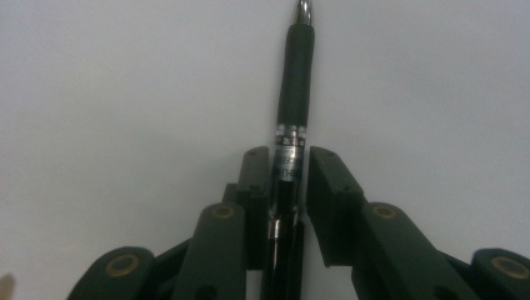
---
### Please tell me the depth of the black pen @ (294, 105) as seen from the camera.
88 mm

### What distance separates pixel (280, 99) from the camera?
91 mm

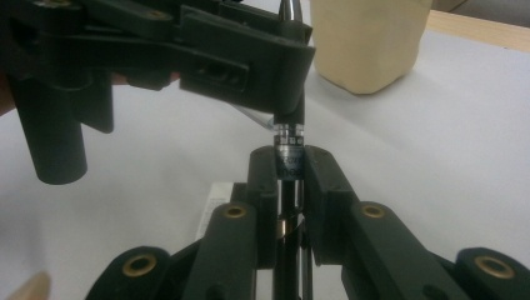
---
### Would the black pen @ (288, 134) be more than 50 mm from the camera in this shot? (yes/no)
Yes

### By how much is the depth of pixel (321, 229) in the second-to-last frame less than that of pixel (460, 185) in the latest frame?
114 mm

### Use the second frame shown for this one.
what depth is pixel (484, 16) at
1490 mm

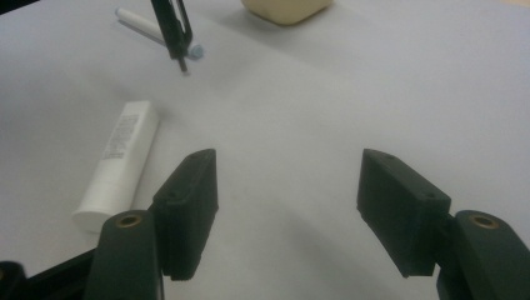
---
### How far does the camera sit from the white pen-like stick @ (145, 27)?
282 mm

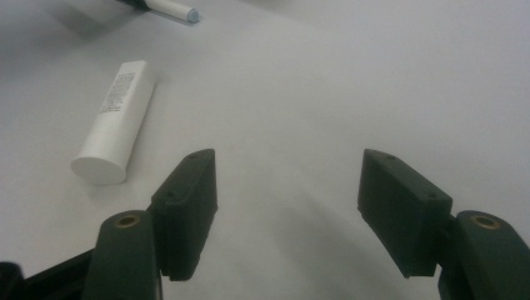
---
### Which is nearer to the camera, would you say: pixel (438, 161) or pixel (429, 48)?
Pixel (438, 161)

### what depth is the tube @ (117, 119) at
156 mm

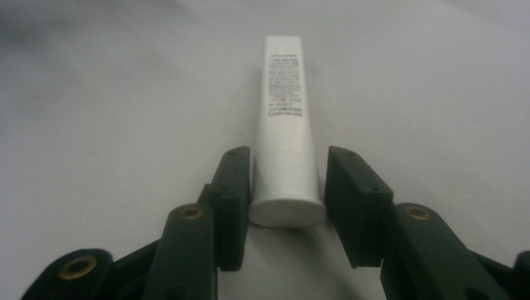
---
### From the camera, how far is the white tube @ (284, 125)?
88 mm

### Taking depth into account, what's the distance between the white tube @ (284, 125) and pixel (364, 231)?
39 mm

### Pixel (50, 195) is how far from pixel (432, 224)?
136 mm

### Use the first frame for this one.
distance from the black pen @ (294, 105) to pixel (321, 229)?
39 mm

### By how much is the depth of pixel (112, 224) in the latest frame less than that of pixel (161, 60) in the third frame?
149 mm

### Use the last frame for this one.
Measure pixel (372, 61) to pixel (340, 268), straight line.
111 mm

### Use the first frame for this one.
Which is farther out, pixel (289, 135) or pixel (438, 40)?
Pixel (438, 40)

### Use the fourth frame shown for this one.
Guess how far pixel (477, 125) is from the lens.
149 mm

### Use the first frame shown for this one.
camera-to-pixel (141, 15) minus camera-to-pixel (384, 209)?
46 mm

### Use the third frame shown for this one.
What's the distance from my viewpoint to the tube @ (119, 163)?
156 mm

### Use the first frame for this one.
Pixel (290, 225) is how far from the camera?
86 mm

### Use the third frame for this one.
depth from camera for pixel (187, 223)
67 mm

